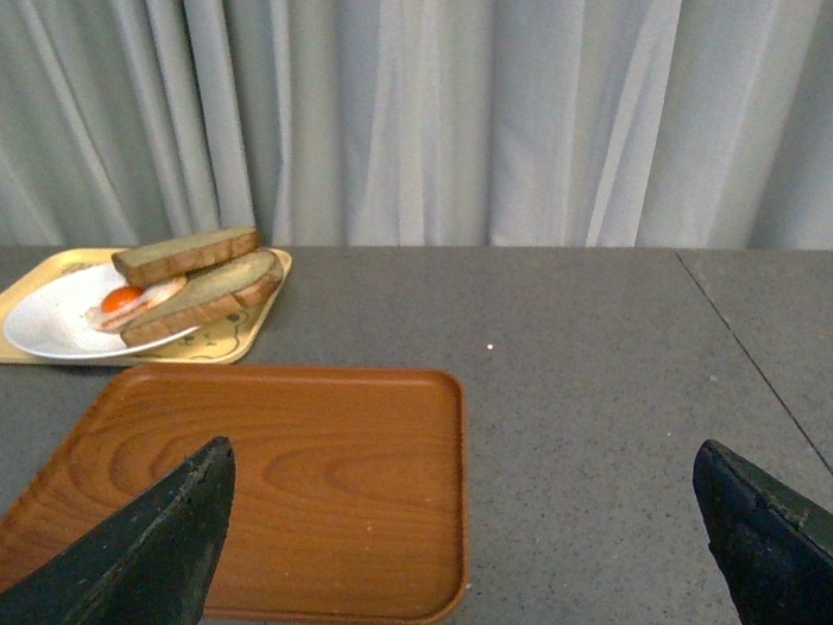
Left or right of the claw is the brown wood-grain tray at (349, 533)?

left

How far must the jaws travel forward to reach the level of the brown wood-grain tray at (349, 533)?

~0.171 m

As viewed from the wrist camera, by how much is the brown wood-grain tray at (349, 533) above or below the gripper's line?

down: 0.226 m

